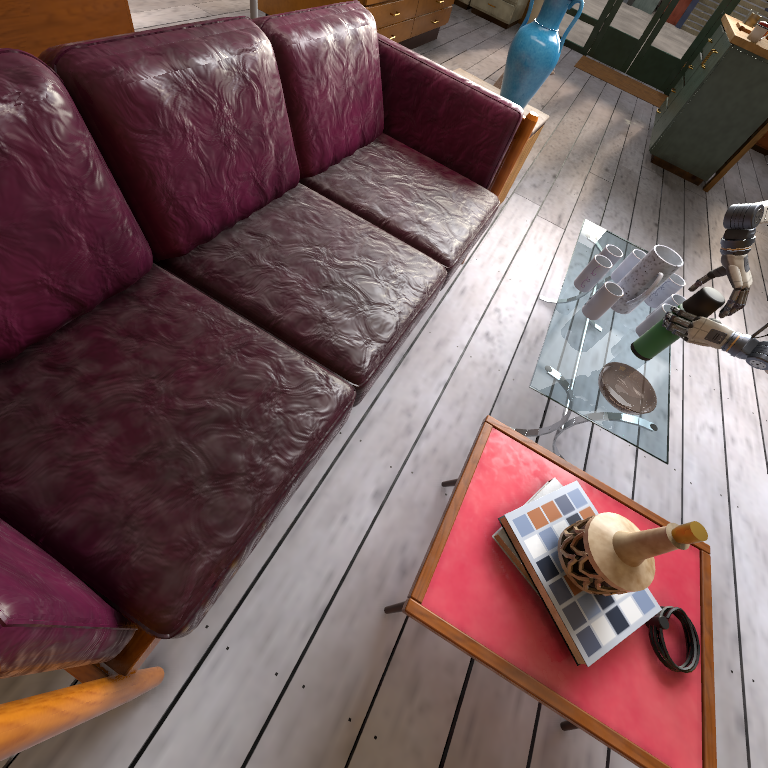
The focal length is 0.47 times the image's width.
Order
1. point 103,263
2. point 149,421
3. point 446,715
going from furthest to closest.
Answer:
point 446,715 > point 103,263 > point 149,421

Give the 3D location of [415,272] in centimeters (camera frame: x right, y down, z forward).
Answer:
(9.3, -32.8, 112.8)

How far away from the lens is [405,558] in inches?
43.87

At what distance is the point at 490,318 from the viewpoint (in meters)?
1.769

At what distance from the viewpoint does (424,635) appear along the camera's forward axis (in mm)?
1021

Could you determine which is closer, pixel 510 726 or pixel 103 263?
pixel 103 263

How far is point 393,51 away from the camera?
1388 millimetres

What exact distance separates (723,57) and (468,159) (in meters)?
2.926

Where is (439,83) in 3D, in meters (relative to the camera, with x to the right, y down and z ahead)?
(0.200, -1.082, 1.380)

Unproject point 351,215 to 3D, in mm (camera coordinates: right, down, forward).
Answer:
(-102, -531, 1208)

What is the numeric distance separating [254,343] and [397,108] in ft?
4.011

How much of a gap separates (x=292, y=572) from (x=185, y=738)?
0.371 metres

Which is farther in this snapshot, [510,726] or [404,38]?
[404,38]

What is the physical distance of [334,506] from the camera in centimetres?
114.5

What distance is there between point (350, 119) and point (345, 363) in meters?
0.944

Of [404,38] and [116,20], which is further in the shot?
[404,38]

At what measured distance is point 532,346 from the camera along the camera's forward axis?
1.735m

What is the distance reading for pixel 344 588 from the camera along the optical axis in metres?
1.036

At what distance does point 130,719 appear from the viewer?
2.653ft

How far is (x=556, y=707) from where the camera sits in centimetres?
67.6

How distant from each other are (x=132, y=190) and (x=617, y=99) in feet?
17.636

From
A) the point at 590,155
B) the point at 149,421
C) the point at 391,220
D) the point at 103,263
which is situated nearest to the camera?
the point at 149,421

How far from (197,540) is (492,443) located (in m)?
0.668
